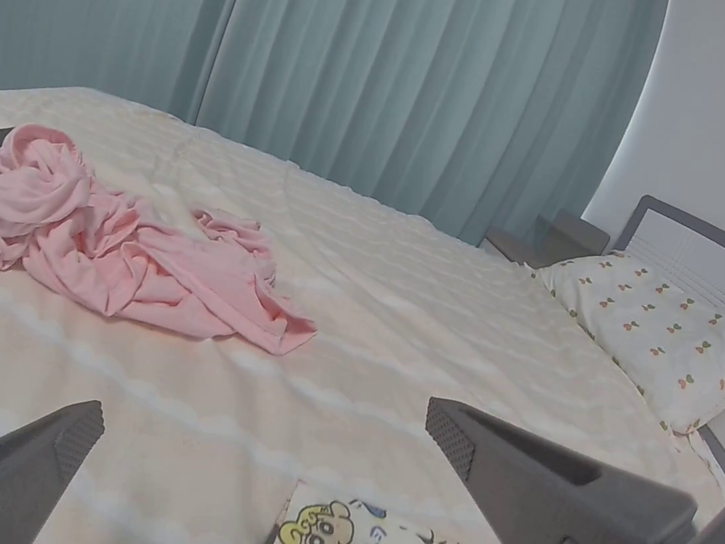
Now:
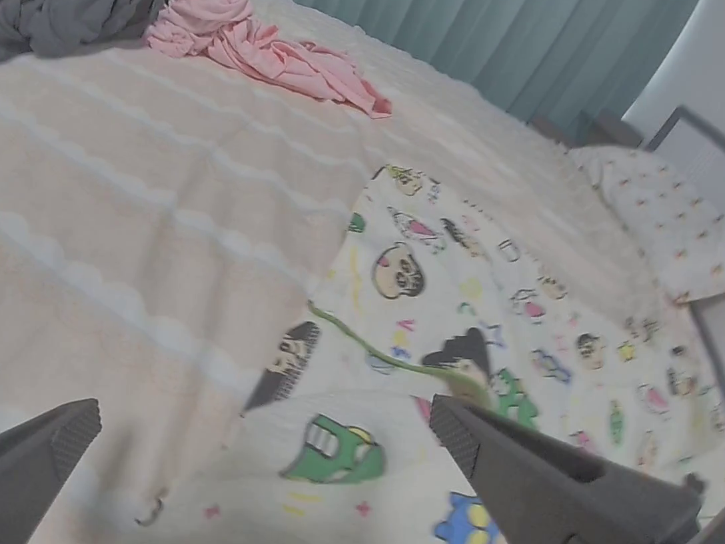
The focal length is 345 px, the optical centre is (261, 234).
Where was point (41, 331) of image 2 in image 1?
out of view
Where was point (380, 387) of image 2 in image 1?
out of view
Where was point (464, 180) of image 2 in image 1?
[427, 451]
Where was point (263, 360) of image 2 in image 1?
out of view
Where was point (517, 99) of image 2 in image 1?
[470, 215]
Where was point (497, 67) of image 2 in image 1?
[446, 184]
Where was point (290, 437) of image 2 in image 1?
out of view
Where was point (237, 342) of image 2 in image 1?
out of view
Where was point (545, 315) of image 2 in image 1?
out of view
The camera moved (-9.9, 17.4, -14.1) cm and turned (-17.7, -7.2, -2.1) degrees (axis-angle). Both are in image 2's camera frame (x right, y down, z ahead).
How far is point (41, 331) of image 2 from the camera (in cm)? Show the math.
Same point in image 1: out of view, so can't triangulate
Estimated depth ≈ 14.1 cm
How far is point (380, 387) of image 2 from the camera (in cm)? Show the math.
Same point in image 1: out of view, so can't triangulate
Estimated depth ≈ 17.1 cm
